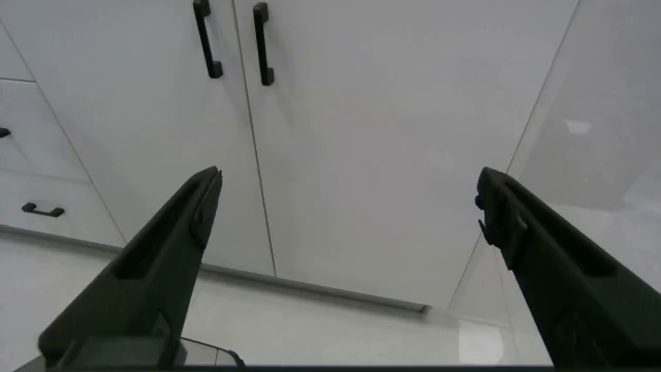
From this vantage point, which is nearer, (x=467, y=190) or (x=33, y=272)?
(x=467, y=190)

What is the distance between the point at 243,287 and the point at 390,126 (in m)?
0.607

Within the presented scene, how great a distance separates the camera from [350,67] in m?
0.425

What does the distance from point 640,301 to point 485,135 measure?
0.405 metres

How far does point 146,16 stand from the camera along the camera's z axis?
452 mm

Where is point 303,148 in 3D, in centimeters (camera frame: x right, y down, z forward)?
(-3.7, -6.0, 52.6)

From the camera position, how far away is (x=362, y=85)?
17.19 inches

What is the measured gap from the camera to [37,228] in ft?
2.925

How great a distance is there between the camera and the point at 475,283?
2.141ft

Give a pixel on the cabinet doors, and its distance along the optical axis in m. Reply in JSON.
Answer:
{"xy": [309, 155], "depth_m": 0.531}

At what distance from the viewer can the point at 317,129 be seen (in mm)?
497

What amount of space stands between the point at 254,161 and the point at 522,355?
0.696m

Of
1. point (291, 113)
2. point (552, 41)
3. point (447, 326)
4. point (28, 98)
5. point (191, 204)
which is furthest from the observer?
point (447, 326)

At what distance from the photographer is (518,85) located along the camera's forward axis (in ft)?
1.263

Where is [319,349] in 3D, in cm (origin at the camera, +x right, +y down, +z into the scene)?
(-1.5, 36.3, 74.4)

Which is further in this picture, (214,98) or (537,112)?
(214,98)

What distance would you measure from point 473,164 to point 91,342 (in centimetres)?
47.7

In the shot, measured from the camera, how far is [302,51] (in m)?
0.427
